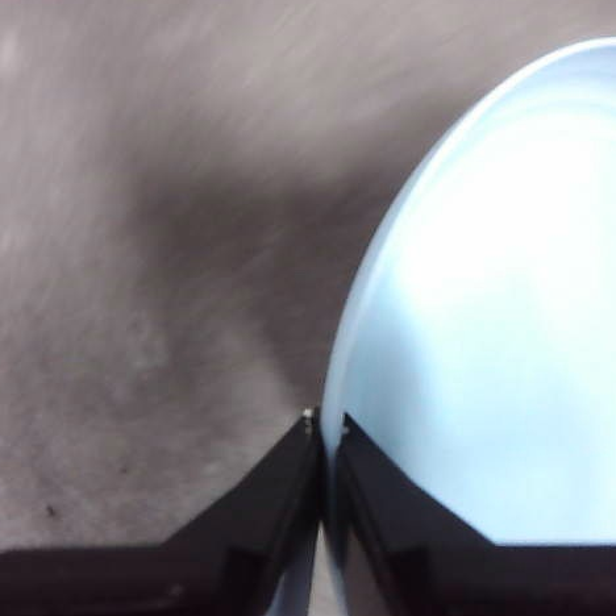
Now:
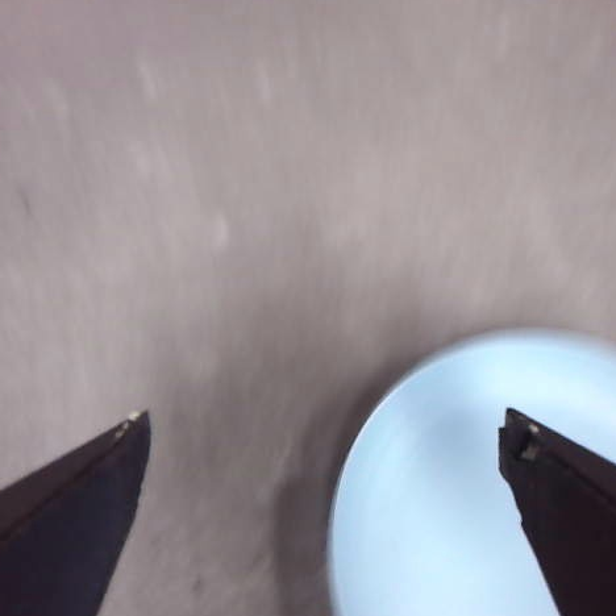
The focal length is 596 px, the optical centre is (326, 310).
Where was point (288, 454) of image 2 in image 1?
[153, 343]
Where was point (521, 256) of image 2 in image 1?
[417, 65]
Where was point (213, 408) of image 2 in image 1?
[48, 300]
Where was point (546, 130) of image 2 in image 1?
out of view
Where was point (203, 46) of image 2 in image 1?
out of view
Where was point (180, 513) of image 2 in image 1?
[24, 433]
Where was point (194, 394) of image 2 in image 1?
[19, 285]
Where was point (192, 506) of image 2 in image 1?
[37, 421]
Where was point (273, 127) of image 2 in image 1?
out of view
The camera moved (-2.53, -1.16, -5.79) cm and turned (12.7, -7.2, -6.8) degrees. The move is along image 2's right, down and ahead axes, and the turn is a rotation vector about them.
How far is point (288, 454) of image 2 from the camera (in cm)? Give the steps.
Match in image 1: (153, 343)
Lens distortion: small
With the camera's turn undone = (153, 343) rotated by (-12.7, 7.2, 6.8) degrees = (217, 460)
Shift in x = 217 − 288 = -71 px
Pixels from centre = 217 − 326 = -109 px
Depth = (focal length × move right − pixels from centre × move ahead) / shift = (596 × (-2.53) − (-109) × (-5.79)) / (-71) = (-1507.88 − 631.11) / (-71) = -2138.99 / (-71) = 30.1 cm
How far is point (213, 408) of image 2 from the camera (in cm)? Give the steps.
Match in image 1: (48, 300)
Lens distortion: small
With the camera's turn undone = (48, 300) rotated by (-12.7, 7.2, 6.8) degrees = (127, 403)
Shift in x = 127 − 213 = -86 px
Pixels from centre = 127 − 326 = -199 px
Depth = (focal length × move right − pixels from centre × move ahead) / shift = (596 × (-2.53) − (-199) × (-5.79)) / (-86) = (-1507.88 − 1152.21) / (-86) = -2660.09 / (-86) = 30.9 cm
